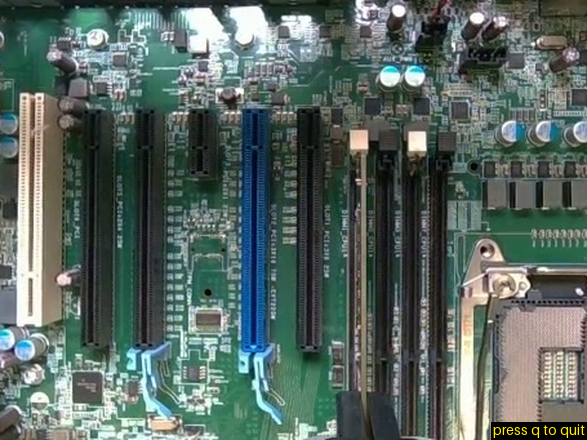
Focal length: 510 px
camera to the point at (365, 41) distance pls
195 mm.
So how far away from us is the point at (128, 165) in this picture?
202 mm.
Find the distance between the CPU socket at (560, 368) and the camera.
187 mm.
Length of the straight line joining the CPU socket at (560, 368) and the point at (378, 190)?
97 mm.
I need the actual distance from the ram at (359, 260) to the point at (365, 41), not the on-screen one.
85 mm.
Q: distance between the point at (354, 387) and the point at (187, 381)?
64 mm.
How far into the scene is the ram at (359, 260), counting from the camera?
193 mm.
